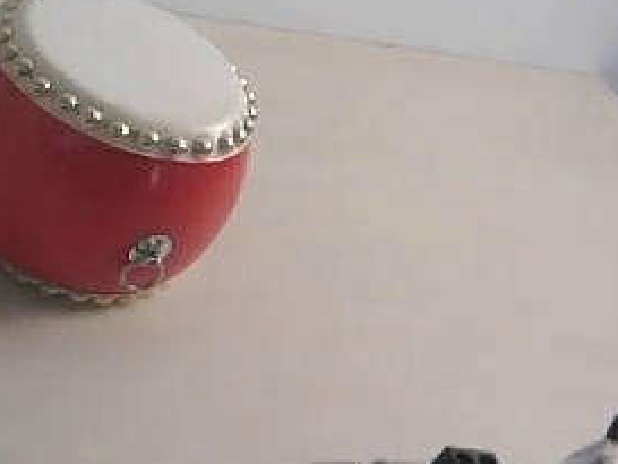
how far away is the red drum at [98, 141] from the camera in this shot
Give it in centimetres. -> 46.5 cm
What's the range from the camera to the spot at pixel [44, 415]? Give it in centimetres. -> 46.7 cm
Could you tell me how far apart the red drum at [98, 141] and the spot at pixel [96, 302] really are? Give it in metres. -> 0.090 m
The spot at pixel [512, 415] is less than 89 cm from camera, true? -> yes
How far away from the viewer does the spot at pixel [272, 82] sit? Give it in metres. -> 0.777 m
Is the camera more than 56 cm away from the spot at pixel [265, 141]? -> yes
